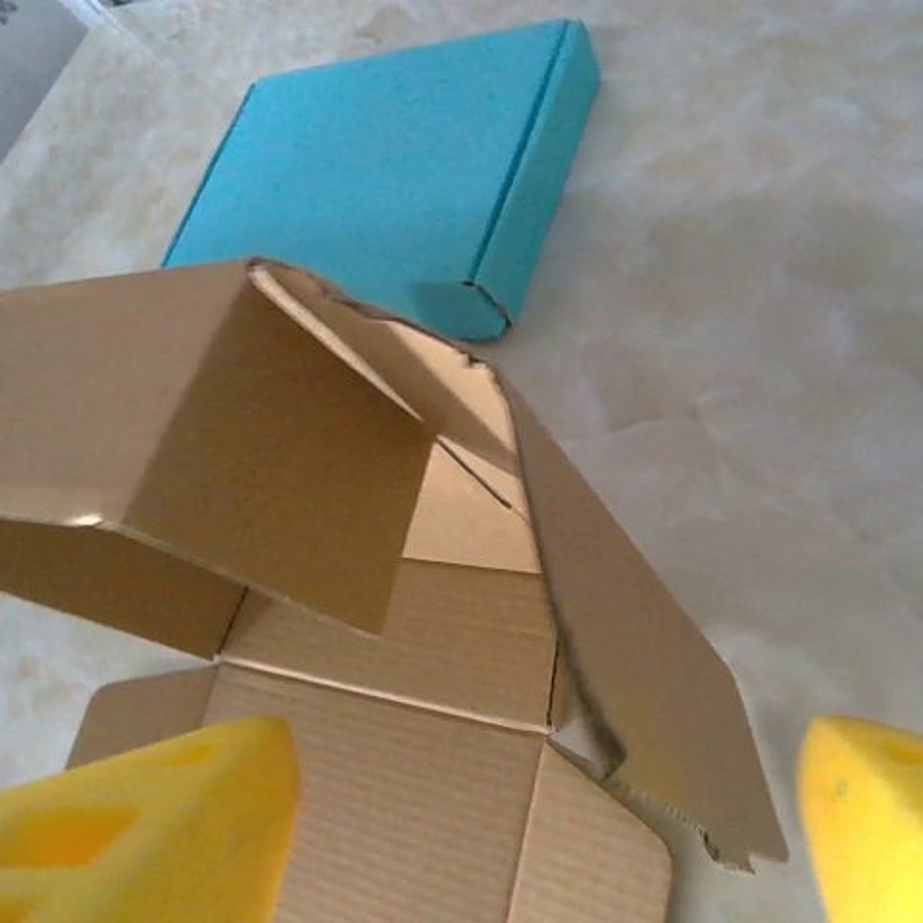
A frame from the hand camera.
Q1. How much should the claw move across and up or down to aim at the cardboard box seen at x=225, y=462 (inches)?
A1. left 2.0; up 0.9

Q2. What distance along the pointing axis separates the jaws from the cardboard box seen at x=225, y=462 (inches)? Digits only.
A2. 1.5

